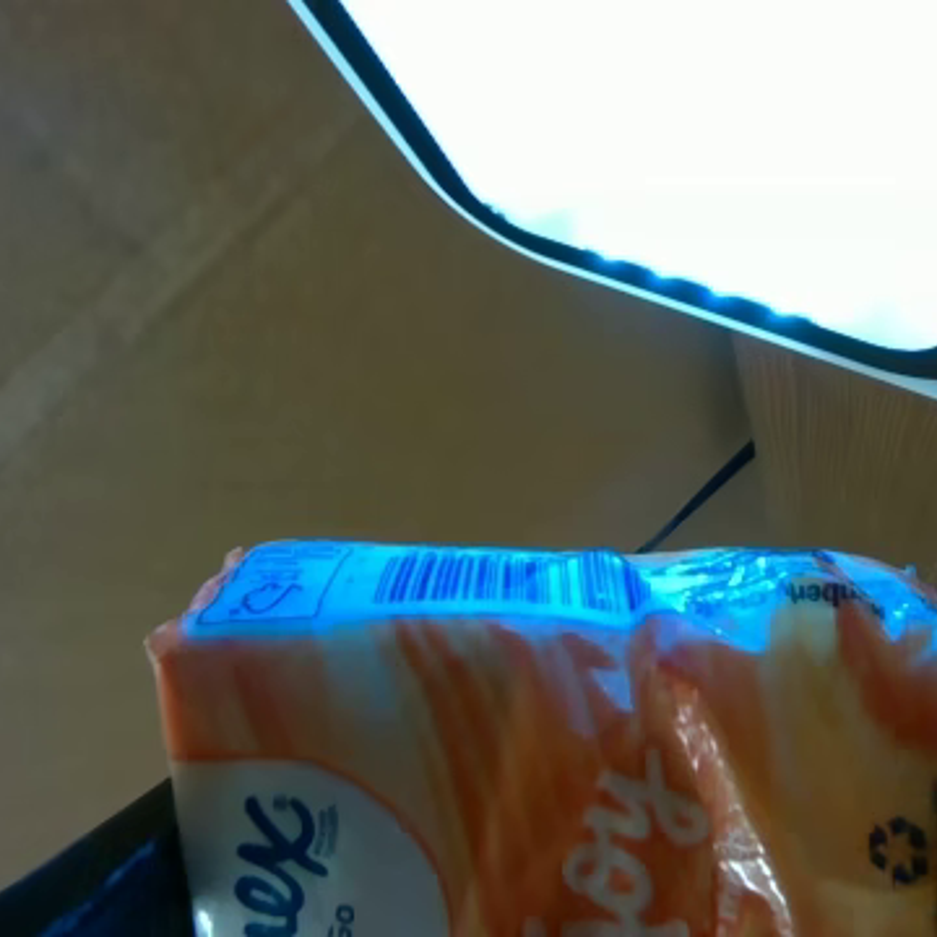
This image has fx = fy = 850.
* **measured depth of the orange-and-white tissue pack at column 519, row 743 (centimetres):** 7
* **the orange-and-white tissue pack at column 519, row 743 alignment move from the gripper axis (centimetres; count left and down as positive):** (+0, -2)
